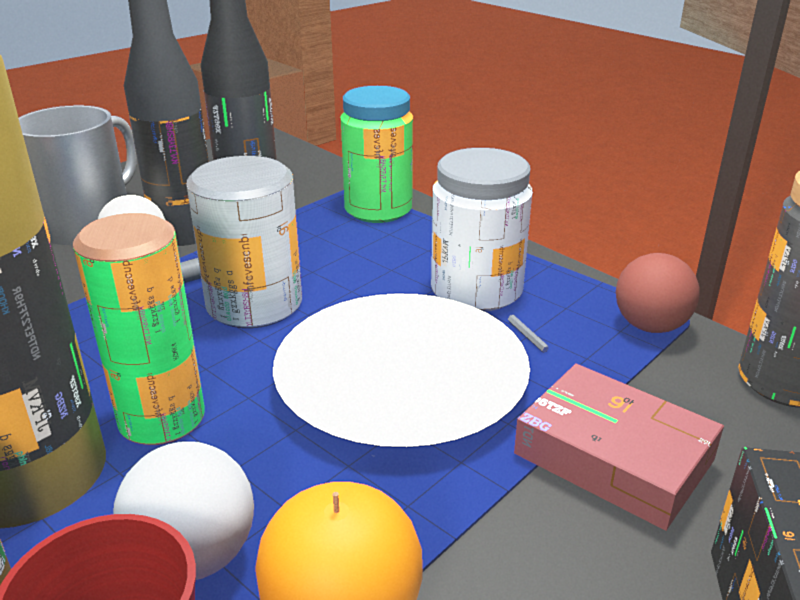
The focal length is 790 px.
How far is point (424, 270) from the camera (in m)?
0.661
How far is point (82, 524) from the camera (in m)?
0.326
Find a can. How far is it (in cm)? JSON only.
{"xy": [141, 325], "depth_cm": 43.0}
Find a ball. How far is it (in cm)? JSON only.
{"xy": [193, 499], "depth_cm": 36.0}
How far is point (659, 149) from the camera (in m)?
3.402
